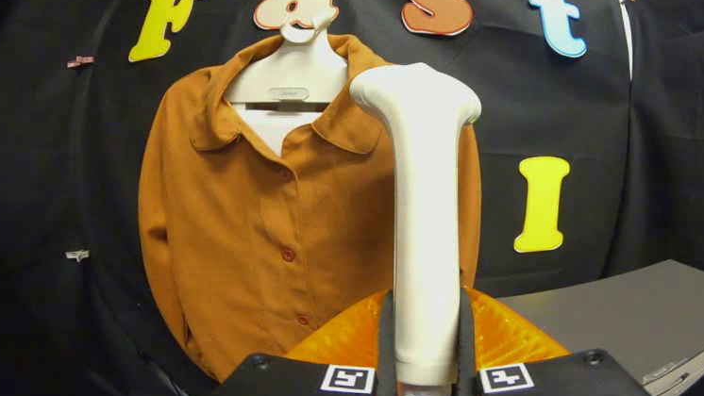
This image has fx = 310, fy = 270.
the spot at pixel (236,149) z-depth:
31.7 centimetres
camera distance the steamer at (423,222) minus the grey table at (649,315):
-13.6 centimetres
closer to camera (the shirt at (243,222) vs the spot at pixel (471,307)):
the spot at pixel (471,307)
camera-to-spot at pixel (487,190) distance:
71.7 centimetres
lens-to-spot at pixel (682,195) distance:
47.8 centimetres
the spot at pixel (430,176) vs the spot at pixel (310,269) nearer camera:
the spot at pixel (430,176)
